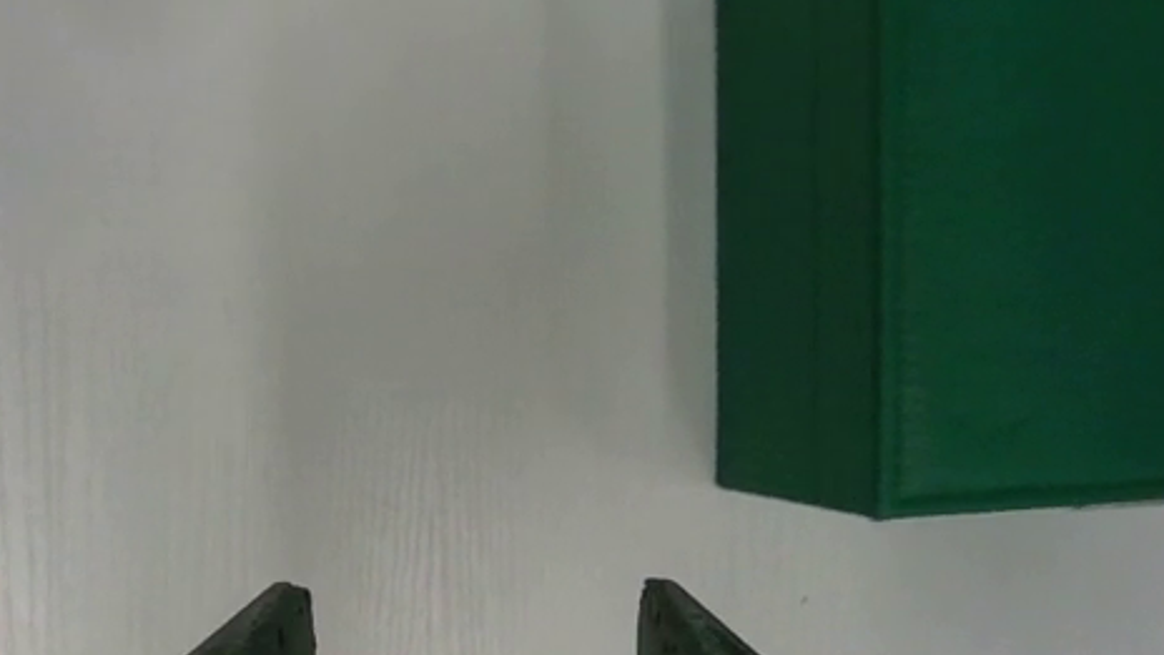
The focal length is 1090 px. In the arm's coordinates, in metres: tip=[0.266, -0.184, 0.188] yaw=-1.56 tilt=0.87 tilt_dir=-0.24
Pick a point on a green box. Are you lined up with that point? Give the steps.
Green box: pixel (1115, 99)
Going straight down, the gripper lands at: (309, 506)
Gap right in the image: about 0.203 m
Gap up in the image: about 0.109 m
Image right, in the arm's axes = (cos(yaw), sin(yaw)) = (cos(-1.56), sin(-1.56)) = (0.011, -1.000)
Image up, in the arm's axes = (-sin(yaw), cos(yaw)) = (1.000, 0.011)
Move = gap right * image right + gap up * image up = 0.203 * (0.011, -1.000) + 0.109 * (1.000, 0.011) = (0.111, -0.202) m
Goal = tip + move = (0.266, -0.184) + (0.111, -0.202) = (0.377, -0.386) m
Distance to move = sqrt(0.111^2 + (-0.202)^2) = 0.230 m
Lined up (within 0.02 m)? 0.230 >= 0.02, so no
